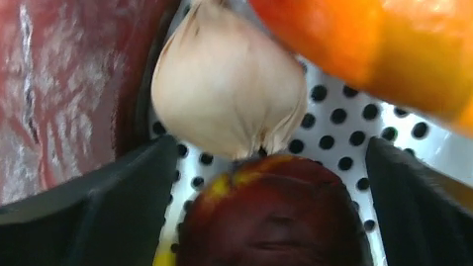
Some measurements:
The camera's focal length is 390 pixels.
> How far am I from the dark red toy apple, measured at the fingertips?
0.049m
